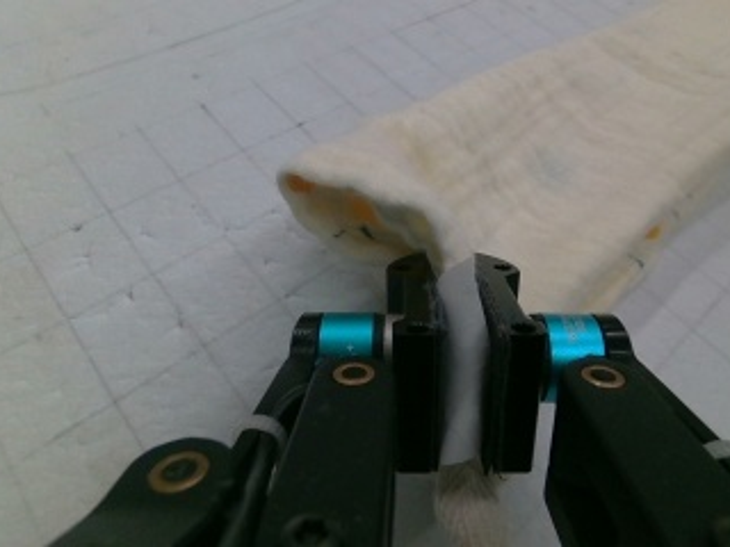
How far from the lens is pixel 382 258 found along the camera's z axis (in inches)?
4.49

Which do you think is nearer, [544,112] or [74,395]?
[74,395]

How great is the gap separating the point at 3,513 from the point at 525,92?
16.2 centimetres

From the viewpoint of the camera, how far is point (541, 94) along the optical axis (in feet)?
0.496

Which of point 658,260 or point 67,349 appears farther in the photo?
point 658,260

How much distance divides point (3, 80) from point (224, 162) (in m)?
0.075

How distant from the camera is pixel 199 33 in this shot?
0.177m

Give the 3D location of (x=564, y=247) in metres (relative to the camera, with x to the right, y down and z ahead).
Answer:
(0.050, -0.007, 0.121)

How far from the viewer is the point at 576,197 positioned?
137 millimetres

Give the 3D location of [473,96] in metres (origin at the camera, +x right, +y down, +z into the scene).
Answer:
(0.033, -0.053, 0.146)

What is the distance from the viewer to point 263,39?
178mm

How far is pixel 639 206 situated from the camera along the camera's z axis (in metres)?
0.134

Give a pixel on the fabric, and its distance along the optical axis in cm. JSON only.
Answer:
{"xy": [553, 160], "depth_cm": 14.3}

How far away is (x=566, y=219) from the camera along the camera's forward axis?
13.3cm

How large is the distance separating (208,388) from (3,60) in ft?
0.434

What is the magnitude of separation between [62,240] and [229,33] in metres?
0.097

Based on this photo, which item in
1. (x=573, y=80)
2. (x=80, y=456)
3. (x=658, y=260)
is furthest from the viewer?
(x=573, y=80)

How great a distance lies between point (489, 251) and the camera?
0.394ft
